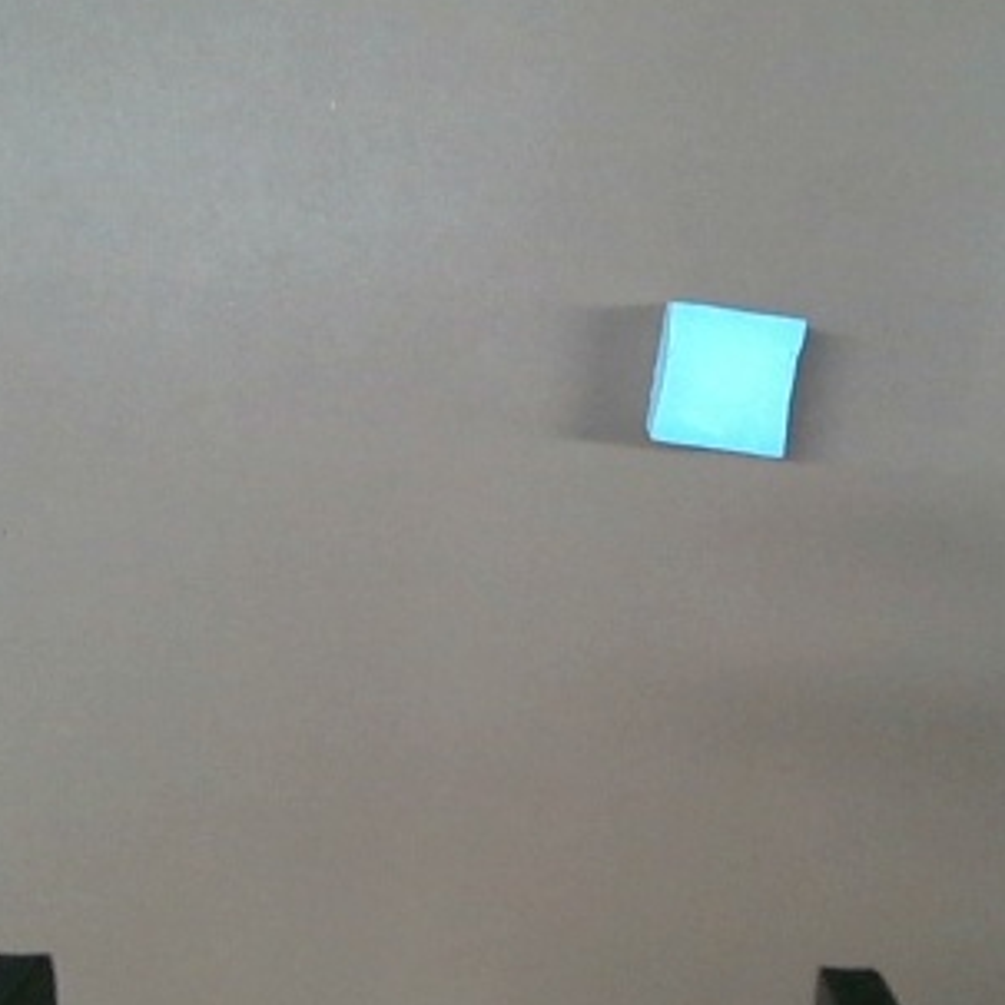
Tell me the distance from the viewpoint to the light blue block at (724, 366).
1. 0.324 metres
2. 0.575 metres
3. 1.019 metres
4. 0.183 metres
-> 2
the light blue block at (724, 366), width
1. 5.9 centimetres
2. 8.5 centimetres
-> 1
